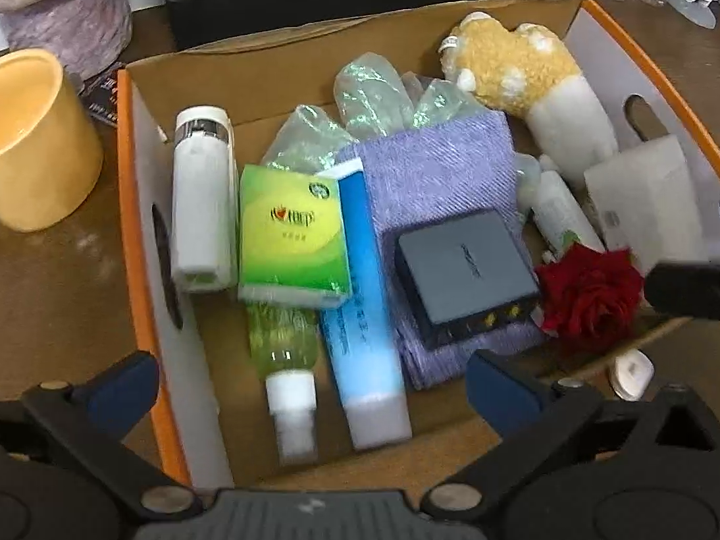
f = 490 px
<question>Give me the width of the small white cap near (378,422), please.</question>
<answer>1.1 inches</answer>
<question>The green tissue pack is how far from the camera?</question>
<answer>8.6 inches</answer>
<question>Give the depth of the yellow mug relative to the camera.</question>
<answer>9.0 inches</answer>
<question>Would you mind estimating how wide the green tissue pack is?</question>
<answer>1.9 inches</answer>
